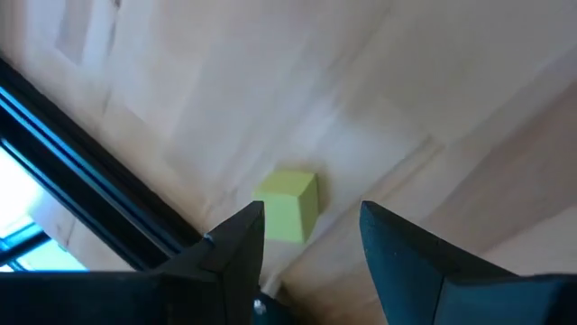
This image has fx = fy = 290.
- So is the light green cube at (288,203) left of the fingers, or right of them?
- left
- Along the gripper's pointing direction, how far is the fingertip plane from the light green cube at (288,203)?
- 0.049 metres
